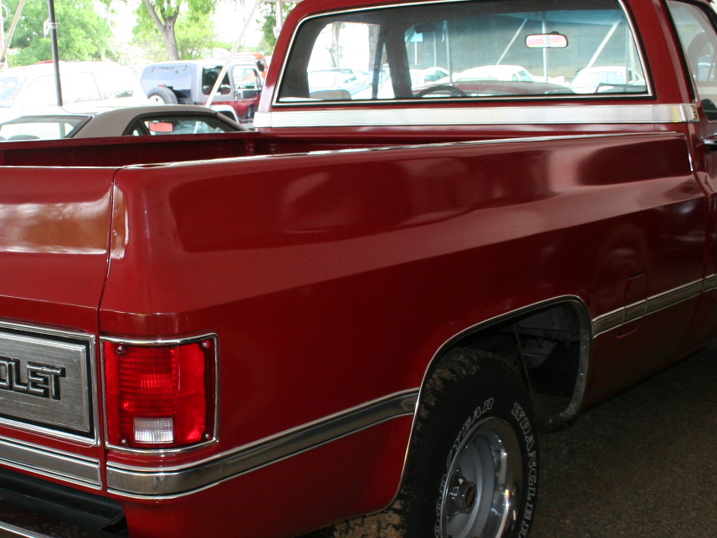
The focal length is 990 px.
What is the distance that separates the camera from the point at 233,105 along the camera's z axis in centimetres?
1861

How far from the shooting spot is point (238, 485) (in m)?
1.88

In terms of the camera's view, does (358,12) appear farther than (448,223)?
Yes

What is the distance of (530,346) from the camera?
342 centimetres

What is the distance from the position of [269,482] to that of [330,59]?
9.37ft

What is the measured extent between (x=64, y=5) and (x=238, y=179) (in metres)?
51.3

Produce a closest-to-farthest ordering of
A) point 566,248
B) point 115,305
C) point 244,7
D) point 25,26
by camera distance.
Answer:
1. point 115,305
2. point 566,248
3. point 244,7
4. point 25,26

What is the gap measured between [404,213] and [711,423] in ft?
9.21

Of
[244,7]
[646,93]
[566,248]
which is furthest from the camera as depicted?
[244,7]

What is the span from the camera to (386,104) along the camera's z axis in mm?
4149

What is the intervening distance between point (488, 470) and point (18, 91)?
1442 cm

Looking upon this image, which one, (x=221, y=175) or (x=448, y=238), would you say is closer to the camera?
(x=221, y=175)

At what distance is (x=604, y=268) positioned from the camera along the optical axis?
119 inches

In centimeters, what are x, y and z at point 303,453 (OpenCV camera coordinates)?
(-11, 38, 201)

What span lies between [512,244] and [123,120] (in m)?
5.93

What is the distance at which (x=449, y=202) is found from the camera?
240cm

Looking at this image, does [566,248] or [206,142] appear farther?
[206,142]

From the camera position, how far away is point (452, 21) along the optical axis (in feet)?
13.2

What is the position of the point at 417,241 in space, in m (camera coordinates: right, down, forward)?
(0.13, -0.06, 2.27)

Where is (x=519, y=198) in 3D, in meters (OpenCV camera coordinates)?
(0.42, -0.18, 2.66)

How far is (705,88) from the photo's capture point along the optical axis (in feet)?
13.0

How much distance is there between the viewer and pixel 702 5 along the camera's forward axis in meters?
4.19

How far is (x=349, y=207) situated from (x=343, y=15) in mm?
2403
